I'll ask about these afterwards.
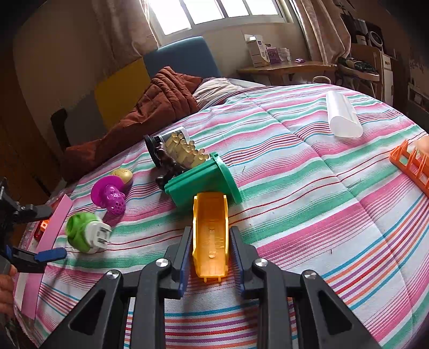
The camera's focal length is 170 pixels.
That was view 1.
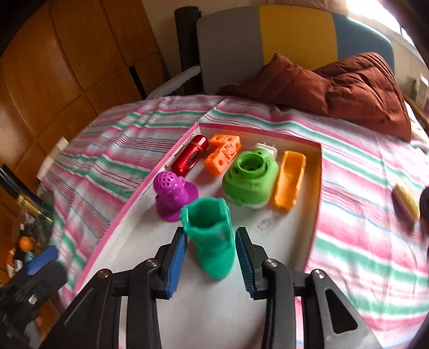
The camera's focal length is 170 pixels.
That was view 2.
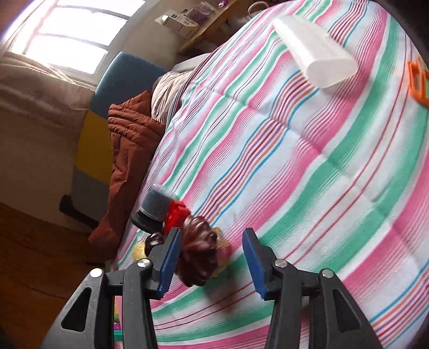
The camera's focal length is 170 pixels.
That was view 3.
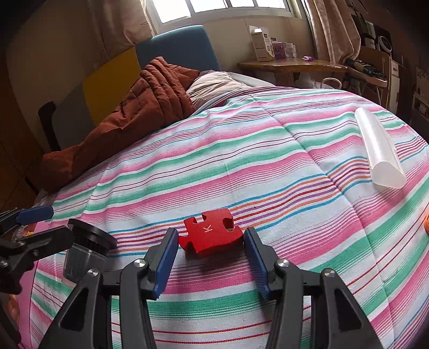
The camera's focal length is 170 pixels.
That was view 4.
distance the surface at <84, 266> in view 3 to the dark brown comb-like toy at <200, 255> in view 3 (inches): 63
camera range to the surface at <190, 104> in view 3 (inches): 11
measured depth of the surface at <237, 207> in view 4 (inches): 6
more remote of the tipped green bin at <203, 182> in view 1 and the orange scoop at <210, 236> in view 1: tipped green bin
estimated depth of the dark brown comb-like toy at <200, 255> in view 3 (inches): 5
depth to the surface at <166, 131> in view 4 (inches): 12
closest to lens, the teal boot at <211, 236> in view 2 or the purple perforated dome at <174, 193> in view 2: teal boot
